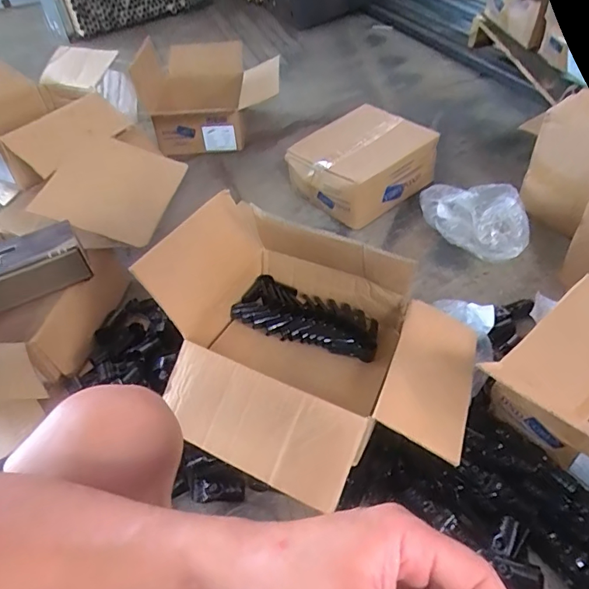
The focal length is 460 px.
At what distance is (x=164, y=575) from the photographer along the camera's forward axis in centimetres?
25.2

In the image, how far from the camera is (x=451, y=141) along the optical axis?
1.586 metres

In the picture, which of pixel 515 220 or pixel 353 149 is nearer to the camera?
pixel 515 220

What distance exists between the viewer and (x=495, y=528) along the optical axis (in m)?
0.650

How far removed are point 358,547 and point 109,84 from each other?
61.84 inches

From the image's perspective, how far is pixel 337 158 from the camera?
1275 millimetres

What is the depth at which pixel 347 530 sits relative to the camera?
238mm

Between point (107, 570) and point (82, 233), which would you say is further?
point (82, 233)

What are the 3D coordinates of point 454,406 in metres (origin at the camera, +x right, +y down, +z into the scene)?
(0.240, 0.168, 0.683)

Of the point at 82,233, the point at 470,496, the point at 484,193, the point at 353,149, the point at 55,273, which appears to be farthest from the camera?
the point at 353,149

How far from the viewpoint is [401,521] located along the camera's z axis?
23.9cm

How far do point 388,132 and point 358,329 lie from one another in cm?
71.9

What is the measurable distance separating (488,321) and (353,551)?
696 mm

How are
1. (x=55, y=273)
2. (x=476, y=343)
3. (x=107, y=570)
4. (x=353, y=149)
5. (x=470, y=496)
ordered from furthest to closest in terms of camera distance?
(x=353, y=149)
(x=55, y=273)
(x=476, y=343)
(x=470, y=496)
(x=107, y=570)

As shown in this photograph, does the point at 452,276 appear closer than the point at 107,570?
No

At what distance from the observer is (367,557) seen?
8.95 inches

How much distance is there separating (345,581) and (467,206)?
1054 mm

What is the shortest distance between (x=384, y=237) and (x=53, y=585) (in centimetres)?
105.9

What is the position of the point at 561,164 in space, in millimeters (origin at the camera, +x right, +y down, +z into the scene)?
(633, -308, 1084)

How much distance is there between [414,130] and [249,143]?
59.6 cm

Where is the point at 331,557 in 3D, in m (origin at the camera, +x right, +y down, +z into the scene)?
(0.018, 0.131, 0.226)

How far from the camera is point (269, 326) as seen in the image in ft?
2.774

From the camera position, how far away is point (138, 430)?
360 mm
